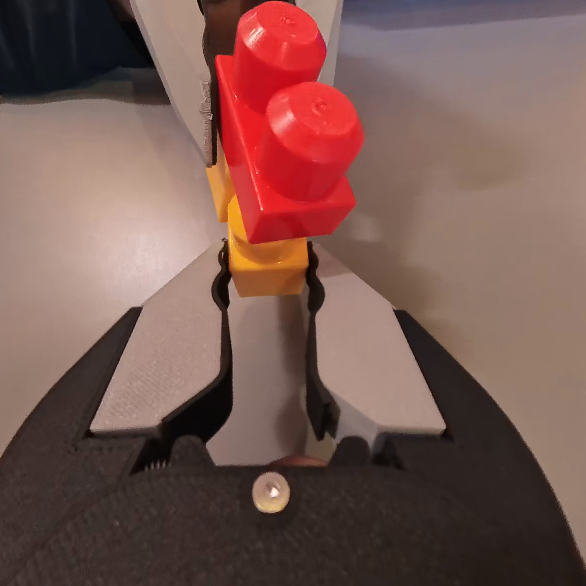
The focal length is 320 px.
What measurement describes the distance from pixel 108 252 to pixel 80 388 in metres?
0.159

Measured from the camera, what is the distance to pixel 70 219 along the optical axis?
0.206m

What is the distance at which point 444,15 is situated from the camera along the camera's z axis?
0.239 meters

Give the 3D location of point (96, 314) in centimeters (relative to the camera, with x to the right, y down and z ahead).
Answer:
(-12.4, 1.2, 18.9)

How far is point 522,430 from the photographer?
170 mm

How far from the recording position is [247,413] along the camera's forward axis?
0.570 feet

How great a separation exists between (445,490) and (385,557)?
1.7cm

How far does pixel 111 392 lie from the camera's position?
68 mm

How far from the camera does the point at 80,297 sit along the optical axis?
192mm

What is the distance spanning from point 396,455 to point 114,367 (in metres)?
0.063

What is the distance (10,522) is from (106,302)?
16.4 centimetres

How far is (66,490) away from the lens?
5.2cm

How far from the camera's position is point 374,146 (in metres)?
0.213

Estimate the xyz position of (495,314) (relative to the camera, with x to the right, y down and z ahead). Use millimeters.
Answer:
(109, 10, 184)

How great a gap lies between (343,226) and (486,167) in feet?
0.322

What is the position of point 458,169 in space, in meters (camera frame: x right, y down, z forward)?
(0.104, -0.081, 0.206)

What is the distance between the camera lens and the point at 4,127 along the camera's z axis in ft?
0.749

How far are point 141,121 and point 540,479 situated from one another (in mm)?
281
